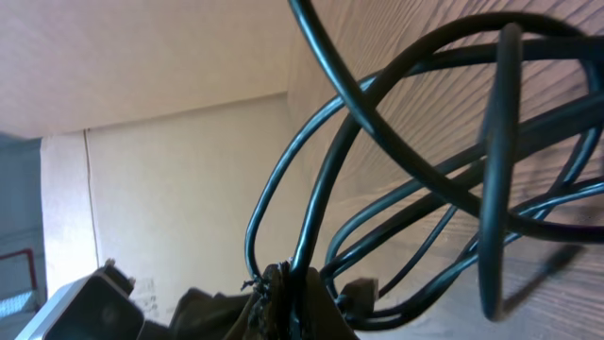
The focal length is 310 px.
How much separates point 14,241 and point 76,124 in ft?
8.41

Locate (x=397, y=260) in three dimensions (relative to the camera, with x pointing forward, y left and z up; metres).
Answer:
(0.416, -0.133, -0.124)

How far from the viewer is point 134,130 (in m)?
0.97

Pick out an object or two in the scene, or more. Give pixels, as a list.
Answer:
- looped cables (426,179)

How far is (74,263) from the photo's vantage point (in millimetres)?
905

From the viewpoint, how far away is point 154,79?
28.83 inches

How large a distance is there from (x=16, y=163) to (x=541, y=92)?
11.902ft

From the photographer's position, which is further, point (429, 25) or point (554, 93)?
point (429, 25)

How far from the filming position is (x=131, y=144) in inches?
38.00

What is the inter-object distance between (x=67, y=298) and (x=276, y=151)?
2.955 ft

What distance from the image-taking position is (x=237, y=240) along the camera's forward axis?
0.97 metres

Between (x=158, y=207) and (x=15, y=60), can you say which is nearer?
(x=15, y=60)

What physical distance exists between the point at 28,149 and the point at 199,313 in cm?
348.8

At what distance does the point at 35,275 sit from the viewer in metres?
2.54

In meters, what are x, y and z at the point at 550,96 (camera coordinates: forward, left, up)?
(0.157, -0.130, 0.037)

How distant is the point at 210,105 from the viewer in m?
0.97

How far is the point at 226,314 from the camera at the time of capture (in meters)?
0.16

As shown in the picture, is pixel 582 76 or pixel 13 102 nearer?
pixel 582 76
